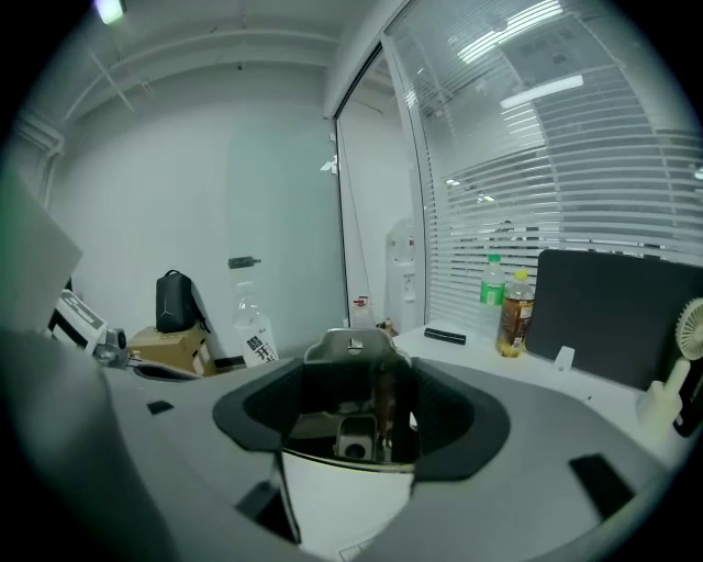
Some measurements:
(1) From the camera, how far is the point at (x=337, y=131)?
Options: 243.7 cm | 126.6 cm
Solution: 126.6 cm
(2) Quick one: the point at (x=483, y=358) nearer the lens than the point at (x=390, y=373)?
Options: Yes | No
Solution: No
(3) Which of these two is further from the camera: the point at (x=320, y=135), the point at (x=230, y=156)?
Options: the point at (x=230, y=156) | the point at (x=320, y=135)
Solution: the point at (x=320, y=135)
